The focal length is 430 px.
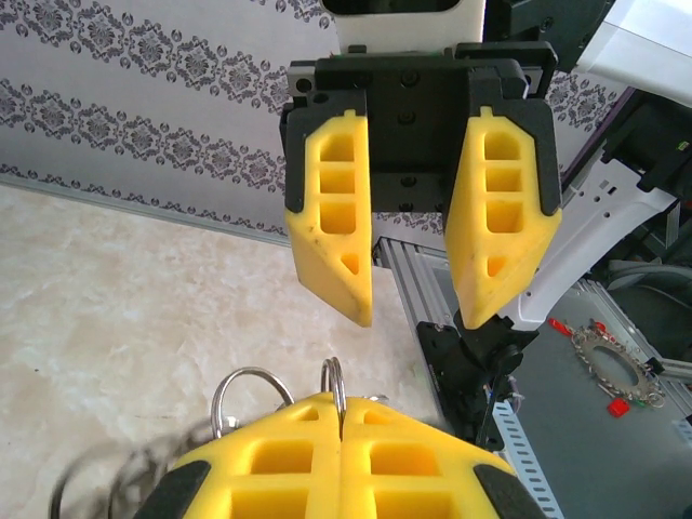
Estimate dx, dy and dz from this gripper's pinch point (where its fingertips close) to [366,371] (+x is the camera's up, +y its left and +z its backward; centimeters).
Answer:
(-10.6, -3.4, -45.6)

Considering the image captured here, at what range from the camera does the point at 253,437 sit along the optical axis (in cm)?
7.2

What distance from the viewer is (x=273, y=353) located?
518 mm

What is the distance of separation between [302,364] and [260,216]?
323 millimetres

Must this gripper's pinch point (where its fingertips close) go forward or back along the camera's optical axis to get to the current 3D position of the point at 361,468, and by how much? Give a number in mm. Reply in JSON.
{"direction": "back", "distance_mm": 31}

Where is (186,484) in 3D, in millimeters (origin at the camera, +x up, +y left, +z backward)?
(-31, 21, -59)

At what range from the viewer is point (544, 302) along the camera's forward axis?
0.46 m

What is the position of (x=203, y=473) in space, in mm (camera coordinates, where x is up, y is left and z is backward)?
(-30, 20, -61)

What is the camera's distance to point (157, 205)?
715 millimetres

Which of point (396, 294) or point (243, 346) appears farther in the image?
point (396, 294)

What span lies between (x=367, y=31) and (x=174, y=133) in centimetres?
55.7

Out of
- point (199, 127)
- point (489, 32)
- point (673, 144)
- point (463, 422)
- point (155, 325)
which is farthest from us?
point (199, 127)

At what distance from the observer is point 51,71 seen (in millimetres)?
566

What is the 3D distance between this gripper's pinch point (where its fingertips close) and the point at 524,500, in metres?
0.04

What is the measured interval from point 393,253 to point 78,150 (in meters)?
0.54

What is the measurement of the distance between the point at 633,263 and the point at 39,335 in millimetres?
1345

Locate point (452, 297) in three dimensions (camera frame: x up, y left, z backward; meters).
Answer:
(-0.061, -0.200, -0.749)

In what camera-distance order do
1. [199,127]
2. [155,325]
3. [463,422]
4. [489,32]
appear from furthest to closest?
[199,127], [463,422], [155,325], [489,32]

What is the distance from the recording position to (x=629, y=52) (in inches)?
10.16

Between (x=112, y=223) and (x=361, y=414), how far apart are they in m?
0.60

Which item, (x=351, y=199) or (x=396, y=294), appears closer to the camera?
(x=351, y=199)

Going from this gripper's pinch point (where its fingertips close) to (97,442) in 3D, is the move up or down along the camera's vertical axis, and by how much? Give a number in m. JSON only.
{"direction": "down", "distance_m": 0.125}

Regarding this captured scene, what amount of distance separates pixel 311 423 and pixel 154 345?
1.449 ft

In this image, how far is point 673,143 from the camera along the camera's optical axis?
352 mm

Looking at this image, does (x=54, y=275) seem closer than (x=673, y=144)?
No

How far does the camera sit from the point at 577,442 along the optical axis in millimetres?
587

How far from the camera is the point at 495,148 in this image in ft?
0.45
